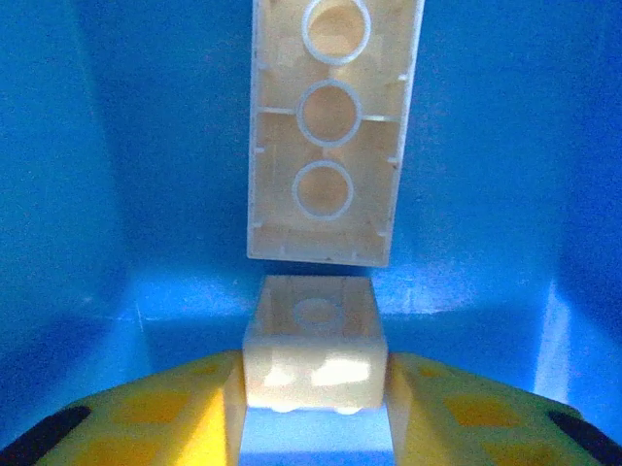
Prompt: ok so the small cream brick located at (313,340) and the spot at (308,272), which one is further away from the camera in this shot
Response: The spot at (308,272)

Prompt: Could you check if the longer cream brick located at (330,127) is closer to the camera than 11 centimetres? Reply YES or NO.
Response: YES

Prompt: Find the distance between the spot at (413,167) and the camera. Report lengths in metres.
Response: 0.101 metres

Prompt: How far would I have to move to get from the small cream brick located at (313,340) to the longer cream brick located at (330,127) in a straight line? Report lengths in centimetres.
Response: 4.8 centimetres

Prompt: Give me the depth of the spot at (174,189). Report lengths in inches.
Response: 4.1 inches

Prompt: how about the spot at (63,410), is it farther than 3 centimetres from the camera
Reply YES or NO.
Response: YES

